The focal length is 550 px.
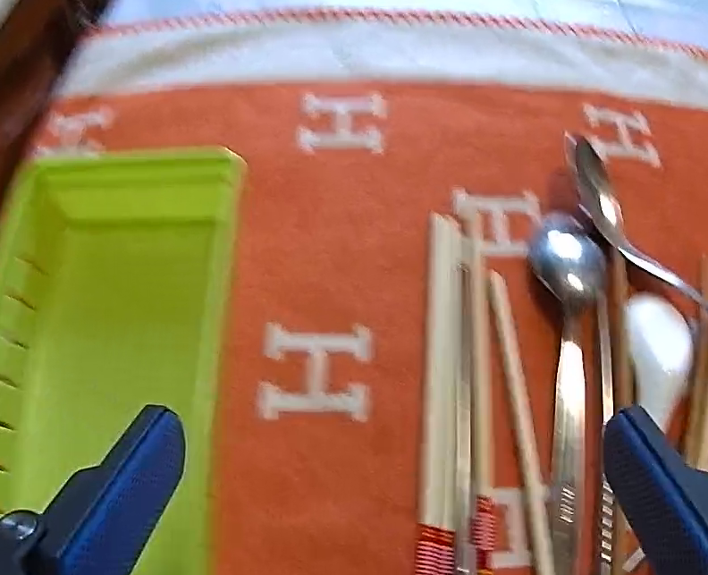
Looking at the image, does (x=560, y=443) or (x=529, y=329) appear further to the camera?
(x=529, y=329)

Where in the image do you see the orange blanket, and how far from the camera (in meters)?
[319, 229], 0.276 meters

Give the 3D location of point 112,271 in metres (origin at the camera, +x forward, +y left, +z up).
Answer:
(0.264, 0.124, 0.007)

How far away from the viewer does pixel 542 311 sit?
0.255 metres

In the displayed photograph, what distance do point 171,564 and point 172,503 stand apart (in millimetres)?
27

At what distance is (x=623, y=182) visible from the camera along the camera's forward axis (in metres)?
0.290

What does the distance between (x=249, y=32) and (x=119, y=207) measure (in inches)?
6.47

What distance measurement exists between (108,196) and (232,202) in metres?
0.080

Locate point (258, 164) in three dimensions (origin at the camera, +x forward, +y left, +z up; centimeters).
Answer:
(29.5, 5.3, 6.7)

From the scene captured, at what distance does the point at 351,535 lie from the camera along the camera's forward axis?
0.212 meters

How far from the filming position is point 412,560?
0.206 m

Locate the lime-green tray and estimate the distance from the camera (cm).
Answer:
(121, 372), 24.1 cm

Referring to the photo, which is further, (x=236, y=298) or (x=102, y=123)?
(x=102, y=123)

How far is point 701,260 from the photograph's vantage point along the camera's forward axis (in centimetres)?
26.6

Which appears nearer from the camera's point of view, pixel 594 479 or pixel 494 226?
pixel 594 479

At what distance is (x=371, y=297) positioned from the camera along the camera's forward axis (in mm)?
260

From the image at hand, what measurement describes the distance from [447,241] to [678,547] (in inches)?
8.21

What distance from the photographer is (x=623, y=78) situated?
0.330 meters

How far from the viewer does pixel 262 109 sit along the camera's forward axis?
31.4 cm
